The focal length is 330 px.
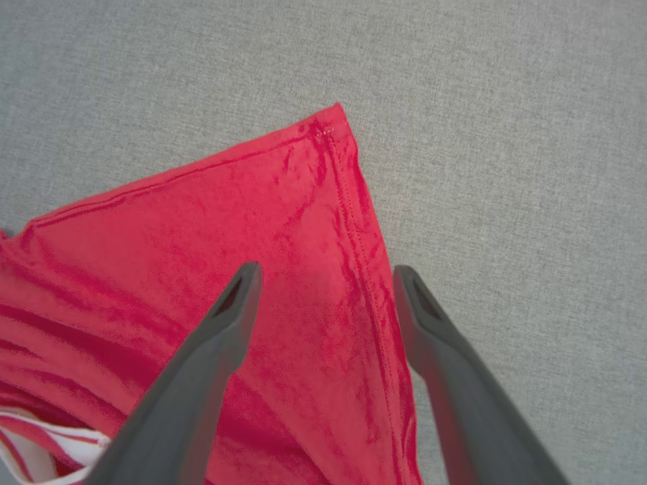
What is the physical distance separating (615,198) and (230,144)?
235mm

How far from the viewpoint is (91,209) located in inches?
7.20

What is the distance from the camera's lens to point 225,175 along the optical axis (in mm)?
186

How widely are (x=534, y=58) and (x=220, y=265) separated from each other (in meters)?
0.23

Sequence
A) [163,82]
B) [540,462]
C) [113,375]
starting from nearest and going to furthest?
[540,462] → [113,375] → [163,82]

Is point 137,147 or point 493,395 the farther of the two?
point 137,147

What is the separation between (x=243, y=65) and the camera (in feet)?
0.65

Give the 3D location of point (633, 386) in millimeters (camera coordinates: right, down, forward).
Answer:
(184, 86, 193)

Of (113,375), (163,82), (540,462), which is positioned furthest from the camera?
(163,82)

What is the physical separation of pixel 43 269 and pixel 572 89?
1.104ft

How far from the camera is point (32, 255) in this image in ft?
0.59

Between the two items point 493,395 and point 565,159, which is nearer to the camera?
point 493,395

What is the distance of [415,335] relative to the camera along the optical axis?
3.22 inches

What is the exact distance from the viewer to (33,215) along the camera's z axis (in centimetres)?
18.5

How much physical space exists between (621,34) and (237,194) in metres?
0.28

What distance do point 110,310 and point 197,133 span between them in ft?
0.37

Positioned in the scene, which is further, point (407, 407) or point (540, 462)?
point (407, 407)

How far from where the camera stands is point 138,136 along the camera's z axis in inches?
7.47

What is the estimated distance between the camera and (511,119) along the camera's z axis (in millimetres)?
201

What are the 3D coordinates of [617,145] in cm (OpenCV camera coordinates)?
(18.3, -6.0, 20.4)

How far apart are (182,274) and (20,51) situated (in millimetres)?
180

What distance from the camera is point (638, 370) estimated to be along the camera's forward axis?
193mm

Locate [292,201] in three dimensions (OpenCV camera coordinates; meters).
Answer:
(-0.018, -0.023, 0.186)
